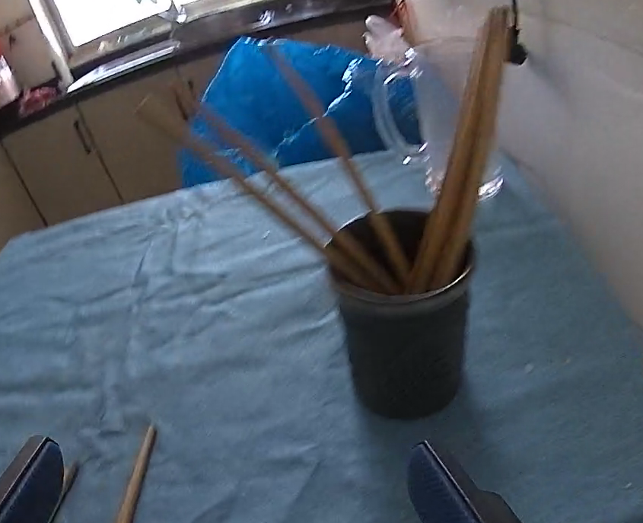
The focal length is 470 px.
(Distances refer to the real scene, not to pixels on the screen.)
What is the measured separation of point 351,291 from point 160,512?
0.172 m

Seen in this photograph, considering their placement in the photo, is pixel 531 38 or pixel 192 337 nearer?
pixel 192 337

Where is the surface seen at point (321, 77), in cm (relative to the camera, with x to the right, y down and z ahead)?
(1.0, -32.3, 77.8)

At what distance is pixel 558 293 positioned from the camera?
331 mm

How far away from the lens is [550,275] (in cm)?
34.8

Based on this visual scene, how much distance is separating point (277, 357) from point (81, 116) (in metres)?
1.417

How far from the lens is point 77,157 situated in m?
1.462

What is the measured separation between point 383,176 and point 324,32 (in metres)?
1.000

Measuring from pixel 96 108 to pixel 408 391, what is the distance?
1483 millimetres

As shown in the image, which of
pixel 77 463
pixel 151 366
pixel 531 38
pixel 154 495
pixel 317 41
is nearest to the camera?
pixel 154 495

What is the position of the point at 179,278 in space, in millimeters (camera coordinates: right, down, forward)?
(-134, 15, 428)

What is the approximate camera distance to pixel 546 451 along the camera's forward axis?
232mm

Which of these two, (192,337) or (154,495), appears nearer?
(154,495)

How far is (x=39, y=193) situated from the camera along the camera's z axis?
5.000 ft

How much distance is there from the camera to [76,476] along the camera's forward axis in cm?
26.1

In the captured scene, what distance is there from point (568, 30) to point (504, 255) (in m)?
0.316

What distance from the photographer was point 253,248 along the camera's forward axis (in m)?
0.446

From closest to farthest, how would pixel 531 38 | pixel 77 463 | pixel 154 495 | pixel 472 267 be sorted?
pixel 472 267
pixel 154 495
pixel 77 463
pixel 531 38

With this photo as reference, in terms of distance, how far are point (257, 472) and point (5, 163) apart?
5.436 feet

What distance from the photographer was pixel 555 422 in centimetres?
24.6

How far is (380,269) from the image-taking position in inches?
10.55

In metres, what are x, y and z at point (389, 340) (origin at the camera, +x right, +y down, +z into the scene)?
(0.034, 0.038, 0.228)

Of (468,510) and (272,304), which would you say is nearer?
(468,510)
